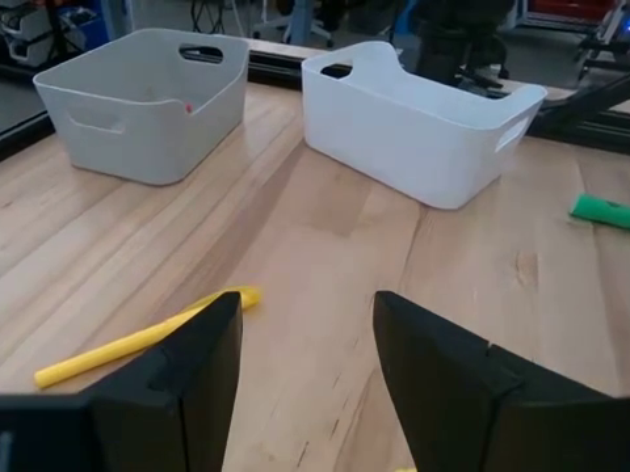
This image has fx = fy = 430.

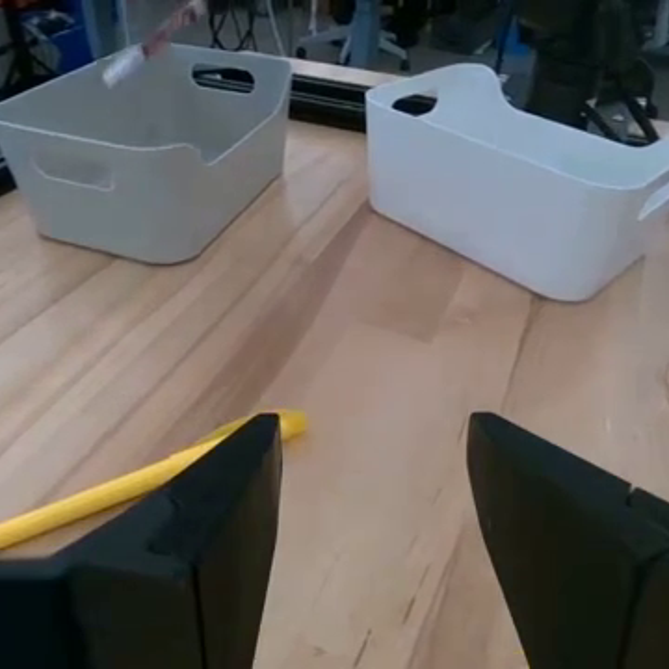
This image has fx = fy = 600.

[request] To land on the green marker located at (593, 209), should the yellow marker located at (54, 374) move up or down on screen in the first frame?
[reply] up
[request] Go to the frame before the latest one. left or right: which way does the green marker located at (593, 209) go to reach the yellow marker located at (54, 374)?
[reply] left
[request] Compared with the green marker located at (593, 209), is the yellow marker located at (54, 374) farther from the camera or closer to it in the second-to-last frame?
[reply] closer
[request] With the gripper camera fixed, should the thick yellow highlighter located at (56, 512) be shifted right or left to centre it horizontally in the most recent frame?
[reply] right
